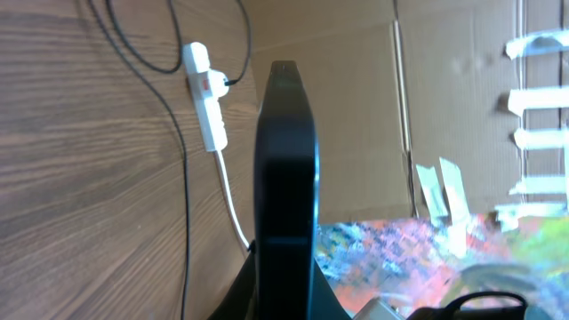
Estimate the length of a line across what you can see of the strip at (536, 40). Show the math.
Real size ~ 5.7 cm
Edges: (535, 33), (539, 54)
Size in the image = sqrt((539 - 535)**2 + (54 - 33)**2) = 21 px
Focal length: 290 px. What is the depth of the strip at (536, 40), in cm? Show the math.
Distance from the camera = focal length * real size / size in the image = 290 * 5.7 / 21 = 78.7 cm
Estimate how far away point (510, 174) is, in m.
0.866
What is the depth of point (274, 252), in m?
0.056
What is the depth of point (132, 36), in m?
0.412
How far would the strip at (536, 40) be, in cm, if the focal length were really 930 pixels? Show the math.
Distance from the camera = focal length * real size / size in the image = 930 * 5.7 / 21 = 252.4 cm
